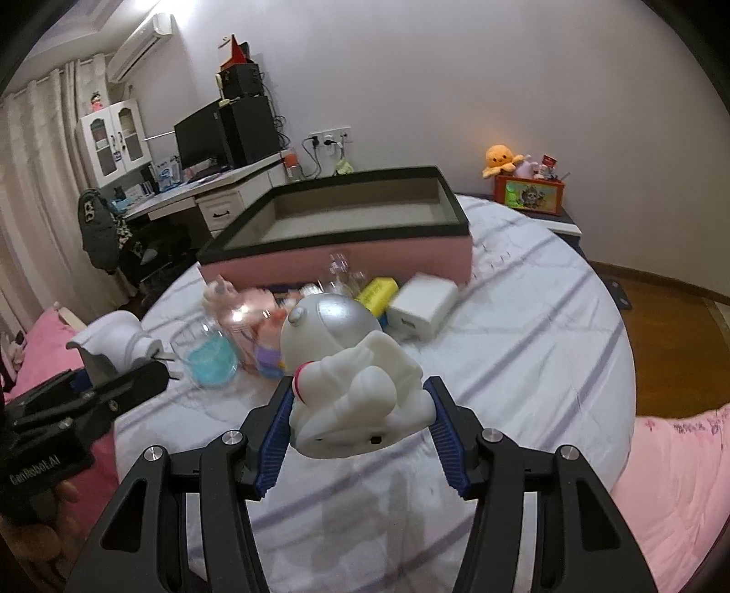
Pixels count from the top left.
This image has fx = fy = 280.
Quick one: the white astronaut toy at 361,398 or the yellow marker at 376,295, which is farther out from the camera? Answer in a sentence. The yellow marker sits farther back.
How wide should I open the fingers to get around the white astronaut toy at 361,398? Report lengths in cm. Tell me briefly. About 4.2 cm.
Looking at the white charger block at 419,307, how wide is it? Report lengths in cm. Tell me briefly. Probably around 4.2 cm.
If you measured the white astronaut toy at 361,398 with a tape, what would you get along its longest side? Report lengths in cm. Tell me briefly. Best guess, 6.0 cm.
